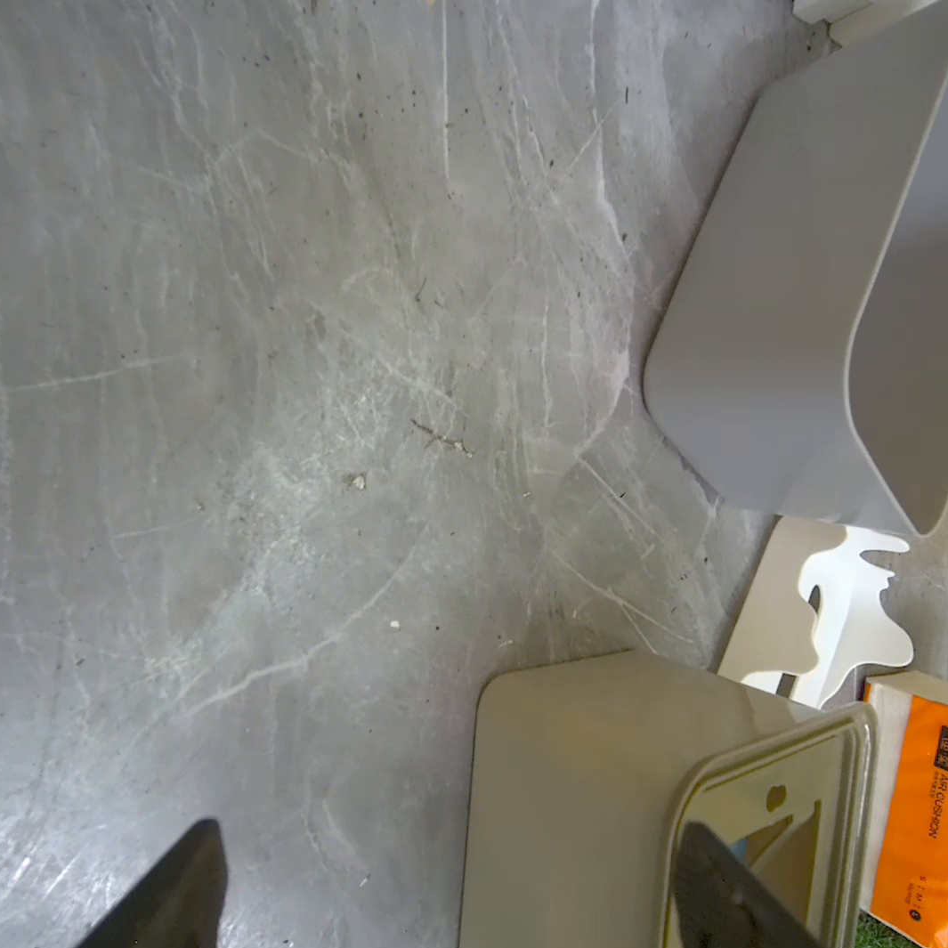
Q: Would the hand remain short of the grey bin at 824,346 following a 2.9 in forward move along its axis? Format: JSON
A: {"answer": true}
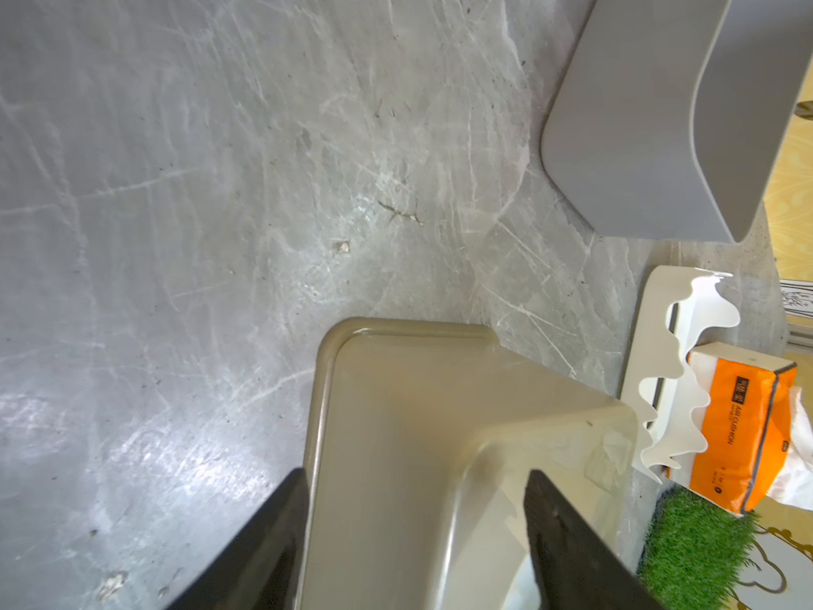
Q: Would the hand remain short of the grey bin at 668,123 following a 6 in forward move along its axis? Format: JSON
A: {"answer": false}
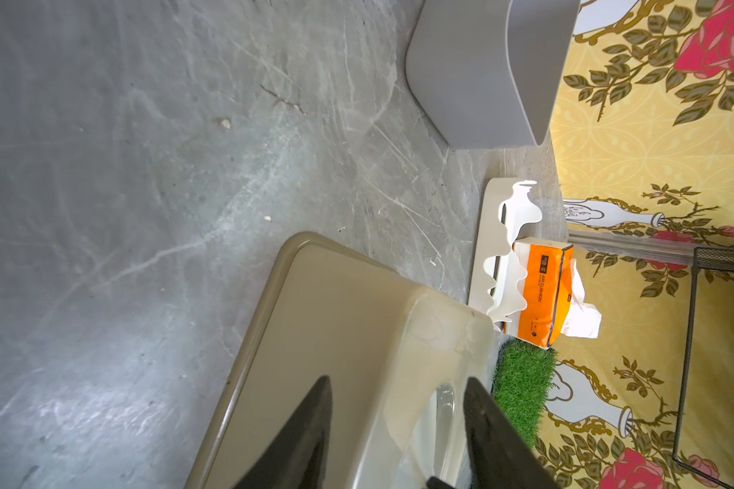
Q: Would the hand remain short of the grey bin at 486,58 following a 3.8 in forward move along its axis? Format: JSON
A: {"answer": true}
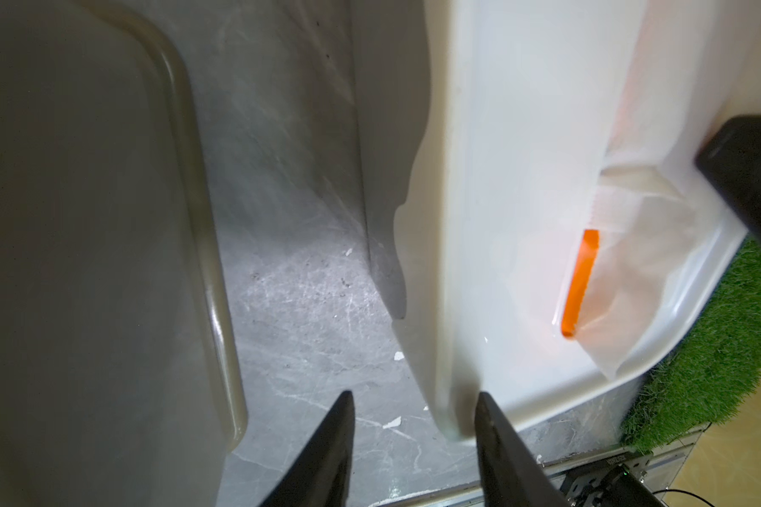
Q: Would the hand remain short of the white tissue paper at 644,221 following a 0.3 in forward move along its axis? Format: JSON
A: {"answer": true}
